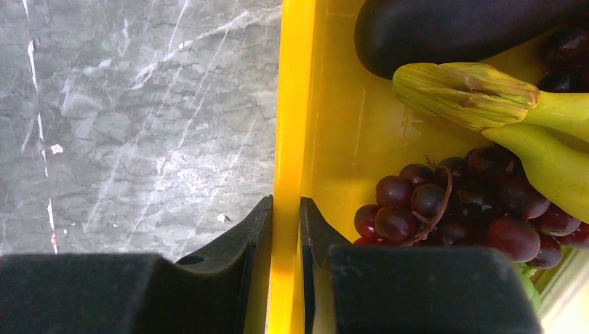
> How much more forward travel do the fingers need to be level with the yellow tray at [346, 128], in mm? Tell me briefly.
About 47 mm along the axis.
> teleop check: sideways distance from claw to the yellow tray, in mm? Tell me briefly.
Just about 33 mm right.
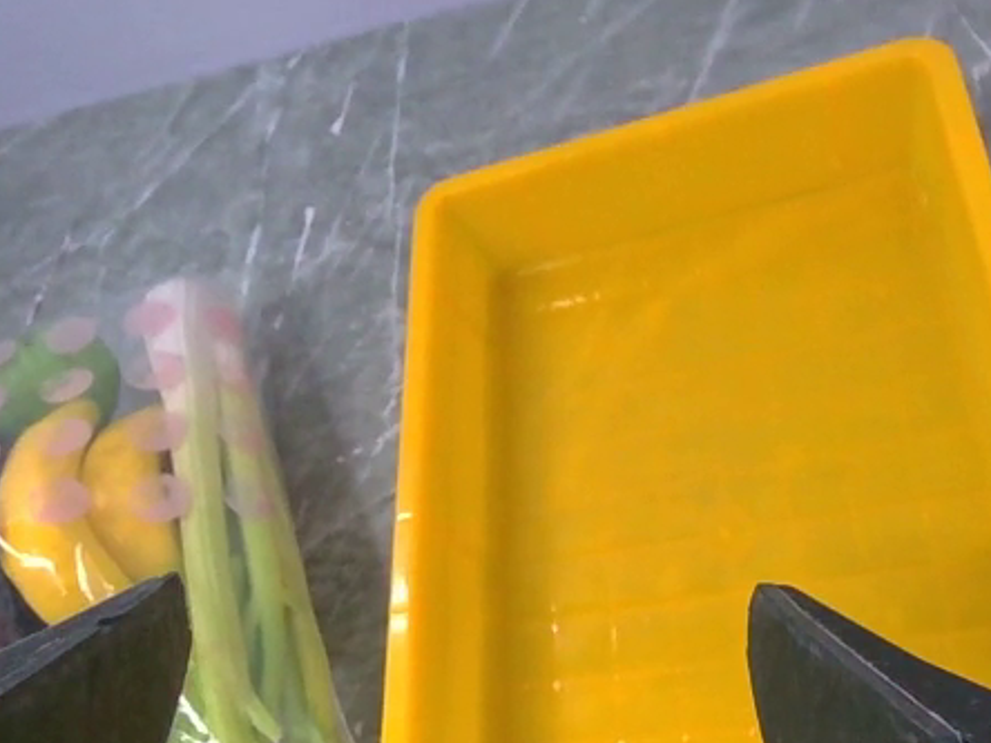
> How much more forward travel do the fingers need to be level with the yellow tray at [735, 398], in mm? Tell me briefly.
About 224 mm along the axis.
> teleop check: sideways distance from claw to the yellow tray, in mm? Tell me briefly.
Just about 106 mm right.
